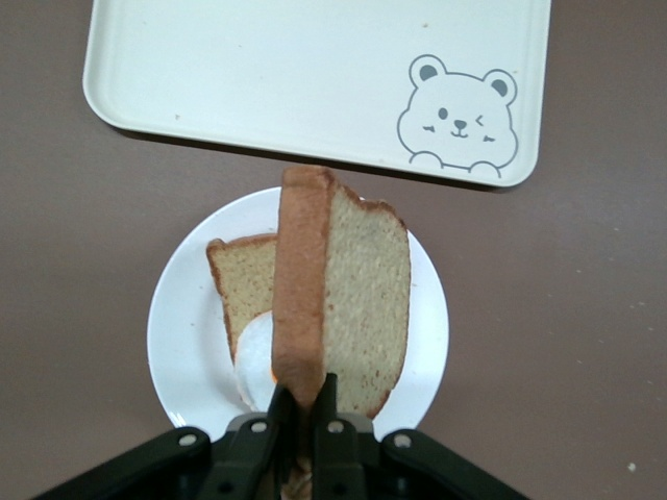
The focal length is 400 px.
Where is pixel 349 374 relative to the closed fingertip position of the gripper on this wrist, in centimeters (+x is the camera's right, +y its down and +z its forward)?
(1.6, -0.9, 0.4)

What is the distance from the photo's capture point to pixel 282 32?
0.34m

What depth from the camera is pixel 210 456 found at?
0.11 m

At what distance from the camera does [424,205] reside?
357 millimetres

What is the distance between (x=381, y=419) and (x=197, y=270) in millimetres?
183

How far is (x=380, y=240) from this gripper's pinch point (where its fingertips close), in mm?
72

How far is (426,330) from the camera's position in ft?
1.07

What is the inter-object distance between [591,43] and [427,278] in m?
0.29

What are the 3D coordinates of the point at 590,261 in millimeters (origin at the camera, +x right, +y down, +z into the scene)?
(242, 10, 381)

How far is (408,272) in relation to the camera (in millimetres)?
201

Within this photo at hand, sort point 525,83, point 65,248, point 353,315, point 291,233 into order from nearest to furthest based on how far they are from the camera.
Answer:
point 291,233, point 353,315, point 65,248, point 525,83

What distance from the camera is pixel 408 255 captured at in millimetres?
198

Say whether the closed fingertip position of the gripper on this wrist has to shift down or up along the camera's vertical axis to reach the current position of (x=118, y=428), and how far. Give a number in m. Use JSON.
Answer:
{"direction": "down", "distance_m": 0.079}

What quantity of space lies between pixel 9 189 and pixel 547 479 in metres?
0.52

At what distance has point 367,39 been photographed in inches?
13.84

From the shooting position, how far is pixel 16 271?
0.30 metres

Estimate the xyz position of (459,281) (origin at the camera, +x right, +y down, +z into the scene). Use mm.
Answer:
(110, 27, 360)

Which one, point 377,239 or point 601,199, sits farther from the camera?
point 601,199

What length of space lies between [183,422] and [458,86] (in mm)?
359

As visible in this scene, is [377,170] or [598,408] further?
[598,408]

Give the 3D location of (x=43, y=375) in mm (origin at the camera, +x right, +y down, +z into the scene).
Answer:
(-224, 95, 306)

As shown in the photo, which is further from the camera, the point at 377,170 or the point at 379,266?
the point at 377,170

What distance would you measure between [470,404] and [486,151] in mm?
228

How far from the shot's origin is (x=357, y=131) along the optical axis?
13.64 inches

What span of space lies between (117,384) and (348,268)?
0.26 m

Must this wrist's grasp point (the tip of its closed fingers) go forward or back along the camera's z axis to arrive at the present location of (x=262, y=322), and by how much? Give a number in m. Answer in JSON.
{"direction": "forward", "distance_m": 0.130}

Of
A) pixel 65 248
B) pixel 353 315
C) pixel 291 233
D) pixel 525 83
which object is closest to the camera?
pixel 291 233
